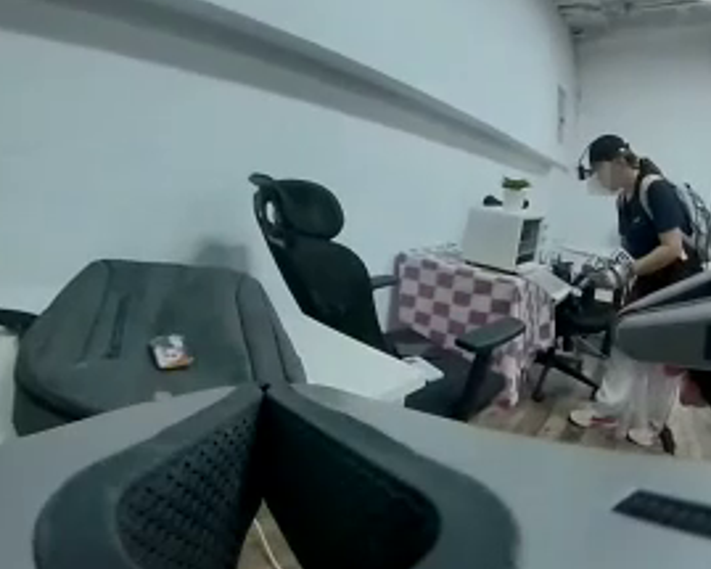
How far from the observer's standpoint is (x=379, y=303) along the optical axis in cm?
200.0

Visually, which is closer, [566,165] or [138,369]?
[138,369]

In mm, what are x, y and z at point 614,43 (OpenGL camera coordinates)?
(3101, 2499, -3808)

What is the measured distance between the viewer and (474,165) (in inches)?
99.59

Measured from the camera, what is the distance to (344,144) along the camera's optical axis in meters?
1.516

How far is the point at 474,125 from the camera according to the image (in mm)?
2291

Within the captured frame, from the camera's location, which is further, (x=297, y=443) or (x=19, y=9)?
(x=19, y=9)

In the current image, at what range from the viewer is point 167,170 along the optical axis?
3.205 feet

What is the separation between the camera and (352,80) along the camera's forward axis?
1467 millimetres

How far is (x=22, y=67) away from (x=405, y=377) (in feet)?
3.339

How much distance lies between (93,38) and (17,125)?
0.294 metres

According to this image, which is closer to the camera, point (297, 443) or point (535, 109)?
point (297, 443)

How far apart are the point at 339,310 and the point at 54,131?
2.713 feet

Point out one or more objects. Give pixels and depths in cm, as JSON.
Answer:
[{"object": "bag", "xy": [138, 337], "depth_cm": 47.8}]

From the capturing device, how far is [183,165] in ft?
3.317

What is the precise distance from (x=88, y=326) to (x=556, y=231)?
4.933 m

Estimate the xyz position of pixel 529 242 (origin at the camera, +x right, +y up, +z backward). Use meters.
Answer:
(0.812, 0.173, -1.858)

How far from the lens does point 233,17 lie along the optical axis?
0.882 meters
